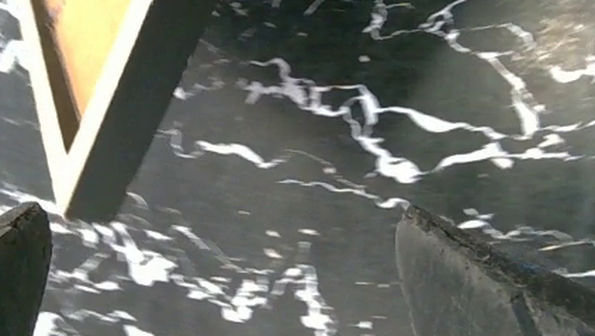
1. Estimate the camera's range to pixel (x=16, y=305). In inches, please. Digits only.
4.7
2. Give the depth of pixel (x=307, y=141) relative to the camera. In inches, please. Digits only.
13.1
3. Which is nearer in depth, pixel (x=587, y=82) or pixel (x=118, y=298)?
pixel (x=587, y=82)
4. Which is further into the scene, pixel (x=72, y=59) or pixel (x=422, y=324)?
pixel (x=72, y=59)
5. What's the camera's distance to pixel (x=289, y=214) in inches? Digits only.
13.5
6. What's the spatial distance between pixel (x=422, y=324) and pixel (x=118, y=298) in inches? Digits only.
13.2
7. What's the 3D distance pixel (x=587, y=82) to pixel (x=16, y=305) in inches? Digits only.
9.2
